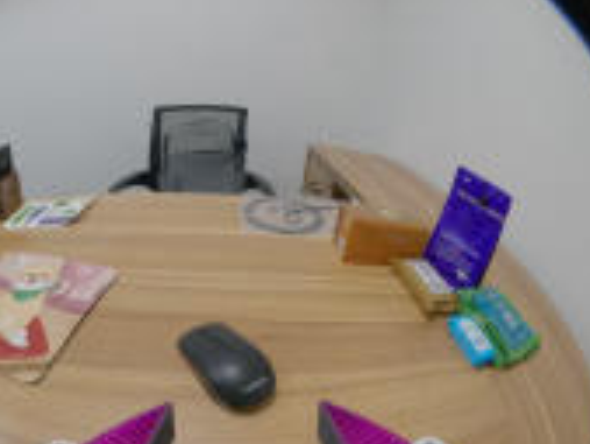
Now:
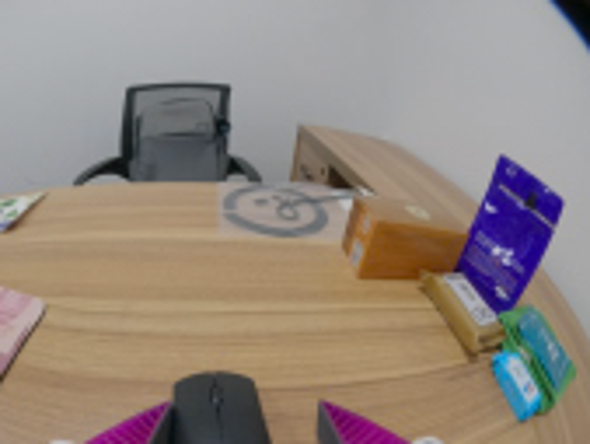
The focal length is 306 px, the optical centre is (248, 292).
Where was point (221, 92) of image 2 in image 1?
[239, 114]
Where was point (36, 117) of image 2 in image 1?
[65, 129]
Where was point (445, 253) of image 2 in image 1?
[411, 244]
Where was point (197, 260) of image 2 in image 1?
[226, 247]
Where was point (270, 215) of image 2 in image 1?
[279, 219]
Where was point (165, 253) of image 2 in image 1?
[203, 242]
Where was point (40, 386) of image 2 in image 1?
[117, 319]
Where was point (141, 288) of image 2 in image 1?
[188, 263]
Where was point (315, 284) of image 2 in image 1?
[310, 265]
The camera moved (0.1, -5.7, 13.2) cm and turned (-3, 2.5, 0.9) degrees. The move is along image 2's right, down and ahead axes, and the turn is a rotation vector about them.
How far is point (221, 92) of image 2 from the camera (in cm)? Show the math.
Match in image 1: (239, 114)
Lens distortion: too large to triangulate
Estimated depth ≈ 99.7 cm
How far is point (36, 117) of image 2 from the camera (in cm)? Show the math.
Match in image 1: (65, 129)
Lens distortion: too large to triangulate
Estimated depth ≈ 117.4 cm
